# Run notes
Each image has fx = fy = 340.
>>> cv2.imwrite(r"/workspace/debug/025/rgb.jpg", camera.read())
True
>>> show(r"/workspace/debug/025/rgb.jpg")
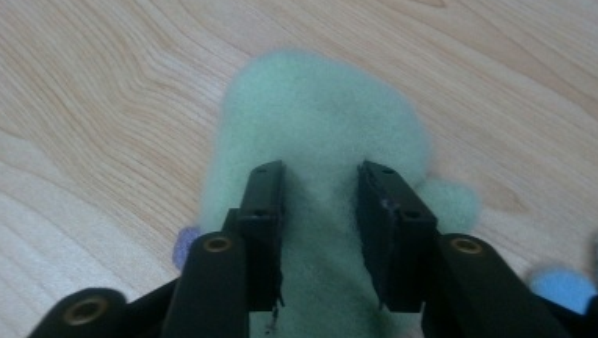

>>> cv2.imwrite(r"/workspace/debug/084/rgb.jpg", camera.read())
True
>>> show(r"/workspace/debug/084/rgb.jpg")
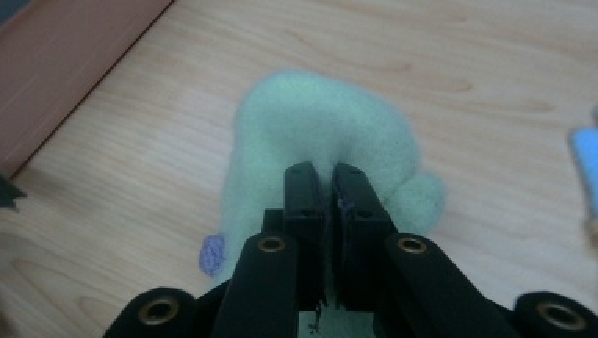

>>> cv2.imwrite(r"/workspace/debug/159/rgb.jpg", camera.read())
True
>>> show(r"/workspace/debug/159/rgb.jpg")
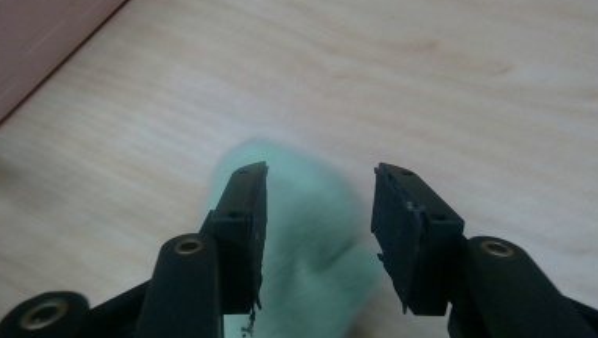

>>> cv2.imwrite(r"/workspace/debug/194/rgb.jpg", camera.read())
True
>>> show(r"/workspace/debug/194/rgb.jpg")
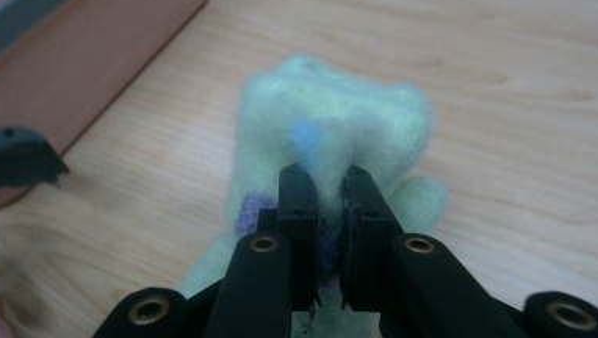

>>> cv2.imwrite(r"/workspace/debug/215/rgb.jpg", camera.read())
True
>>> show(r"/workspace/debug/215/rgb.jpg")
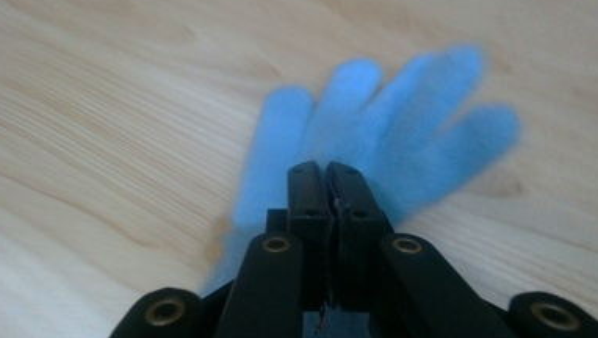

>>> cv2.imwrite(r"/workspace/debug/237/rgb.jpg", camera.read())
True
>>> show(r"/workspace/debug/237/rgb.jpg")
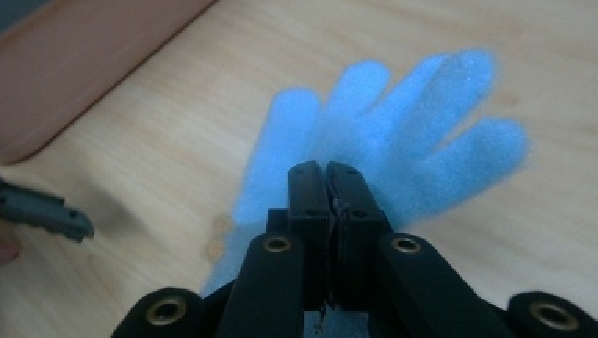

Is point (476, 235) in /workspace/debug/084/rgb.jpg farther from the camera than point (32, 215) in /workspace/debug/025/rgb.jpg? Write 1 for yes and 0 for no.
1
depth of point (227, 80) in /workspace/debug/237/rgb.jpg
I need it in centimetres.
24.6 cm
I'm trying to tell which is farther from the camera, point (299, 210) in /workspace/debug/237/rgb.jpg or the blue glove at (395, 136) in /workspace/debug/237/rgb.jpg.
the blue glove at (395, 136) in /workspace/debug/237/rgb.jpg
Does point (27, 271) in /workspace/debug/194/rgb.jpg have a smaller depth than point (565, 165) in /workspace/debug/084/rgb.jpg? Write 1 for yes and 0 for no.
1
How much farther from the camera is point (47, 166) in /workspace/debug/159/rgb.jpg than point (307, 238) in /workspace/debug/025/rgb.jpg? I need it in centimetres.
8.6 cm
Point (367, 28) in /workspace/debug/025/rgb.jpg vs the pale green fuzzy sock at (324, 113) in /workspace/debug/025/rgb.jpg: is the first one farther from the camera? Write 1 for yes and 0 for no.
1
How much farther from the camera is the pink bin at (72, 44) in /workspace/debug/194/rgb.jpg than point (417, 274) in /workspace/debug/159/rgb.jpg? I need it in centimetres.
12.3 cm
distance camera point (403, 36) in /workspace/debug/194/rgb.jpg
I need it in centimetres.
26.1 cm
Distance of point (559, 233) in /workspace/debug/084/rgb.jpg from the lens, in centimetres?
18.7 cm
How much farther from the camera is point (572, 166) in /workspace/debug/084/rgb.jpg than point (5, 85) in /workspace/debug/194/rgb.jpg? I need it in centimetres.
3.8 cm
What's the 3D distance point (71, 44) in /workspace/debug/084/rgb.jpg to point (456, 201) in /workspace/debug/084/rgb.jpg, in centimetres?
25.5 cm
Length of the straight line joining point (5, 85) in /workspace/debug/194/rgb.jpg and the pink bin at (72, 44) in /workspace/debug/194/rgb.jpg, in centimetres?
4.3 cm
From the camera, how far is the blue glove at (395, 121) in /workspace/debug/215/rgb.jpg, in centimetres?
12.9 cm
